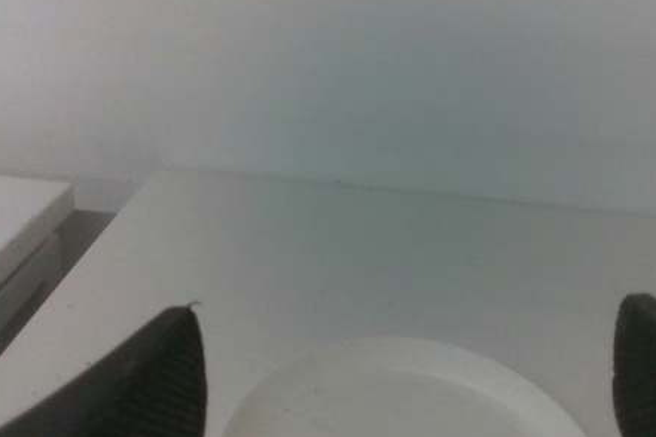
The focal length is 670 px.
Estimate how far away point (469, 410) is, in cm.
39.0
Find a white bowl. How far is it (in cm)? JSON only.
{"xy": [403, 393], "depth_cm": 39.7}
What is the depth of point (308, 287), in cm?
49.1
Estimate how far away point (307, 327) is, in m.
0.45
